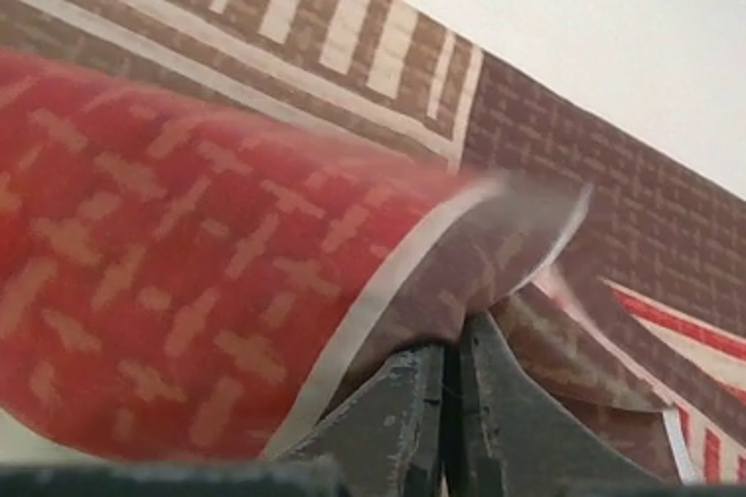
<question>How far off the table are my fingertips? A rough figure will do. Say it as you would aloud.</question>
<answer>nine centimetres</answer>
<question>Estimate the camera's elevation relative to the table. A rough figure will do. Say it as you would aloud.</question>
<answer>twenty-one centimetres</answer>
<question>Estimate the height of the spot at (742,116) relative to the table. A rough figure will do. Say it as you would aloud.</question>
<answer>zero centimetres</answer>
